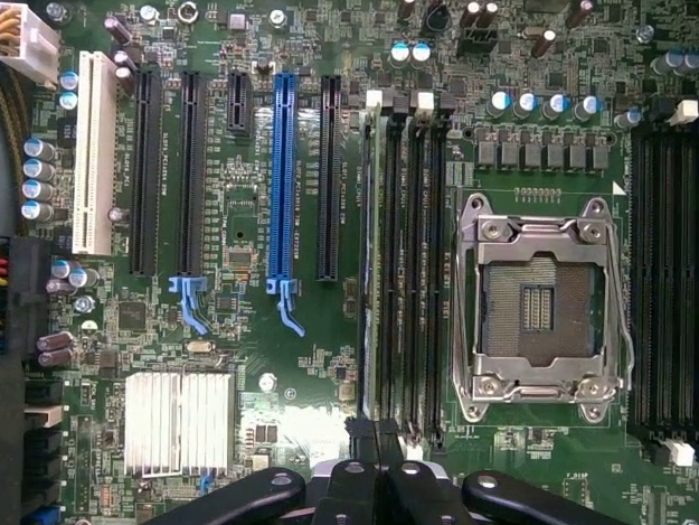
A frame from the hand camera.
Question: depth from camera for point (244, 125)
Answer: 0.196 metres

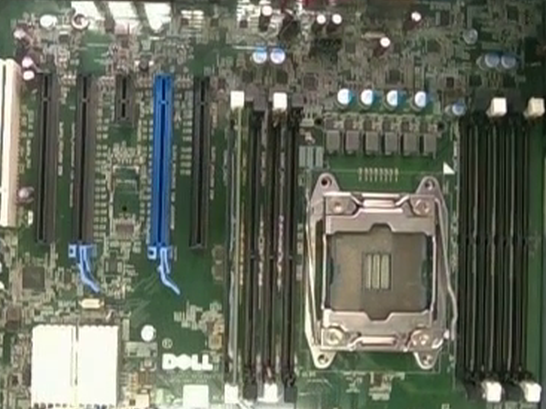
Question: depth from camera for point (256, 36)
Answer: 0.325 metres

